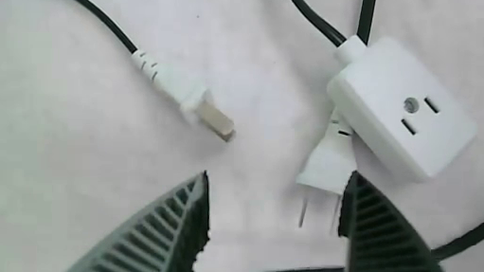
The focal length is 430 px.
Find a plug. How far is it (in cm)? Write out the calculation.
Position in the image: (192, 97)
Edges: (175, 102), (197, 81)
Apparent size = sqrt((197 - 175)**2 + (102 - 81)**2) = 30 px
Physical size ~ 1.2 cm
Depth = focal length * physical size / apparent size = 430 * 1.2 / 30 = 17.2 cm
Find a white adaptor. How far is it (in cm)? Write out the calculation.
Position in the image: (401, 111)
Edges: (340, 46), (448, 162)
Apparent size = sqrt((448 - 340)**2 + (162 - 46)**2) = 158 px
Physical size ~ 5.5 cm
Depth = focal length * physical size / apparent size = 430 * 5.5 / 158 = 15.0 cm
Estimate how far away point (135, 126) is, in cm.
18.3
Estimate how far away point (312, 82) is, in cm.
17.6
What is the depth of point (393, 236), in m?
0.10
